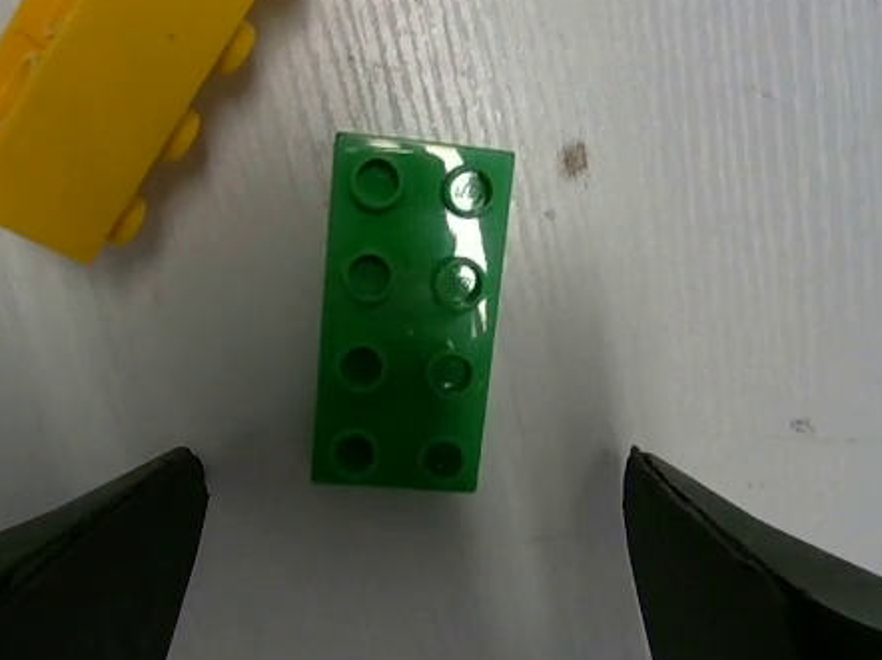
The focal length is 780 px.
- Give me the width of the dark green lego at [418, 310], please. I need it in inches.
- About 1.2 in across.
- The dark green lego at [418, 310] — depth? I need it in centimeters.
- That's 13.8 cm.
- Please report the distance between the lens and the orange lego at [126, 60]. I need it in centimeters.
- 10.7 cm or so.
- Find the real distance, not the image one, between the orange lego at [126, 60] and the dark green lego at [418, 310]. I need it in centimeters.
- Looks like 5.9 cm.
